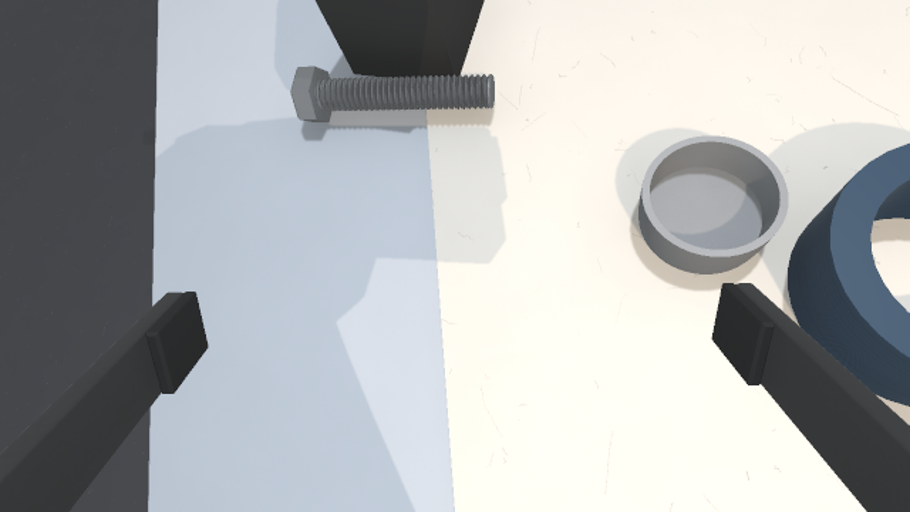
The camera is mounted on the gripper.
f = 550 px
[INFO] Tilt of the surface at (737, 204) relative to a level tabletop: 0 degrees
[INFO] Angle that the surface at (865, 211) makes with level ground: 0 degrees
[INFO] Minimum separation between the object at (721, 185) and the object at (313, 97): 10cm
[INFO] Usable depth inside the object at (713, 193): 2cm
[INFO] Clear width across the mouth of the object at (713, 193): 6cm
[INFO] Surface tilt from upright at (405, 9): 0 degrees
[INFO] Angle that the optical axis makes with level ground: 66 degrees
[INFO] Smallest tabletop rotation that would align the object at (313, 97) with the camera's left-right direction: 7 degrees
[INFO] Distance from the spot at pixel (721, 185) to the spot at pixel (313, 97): 23cm
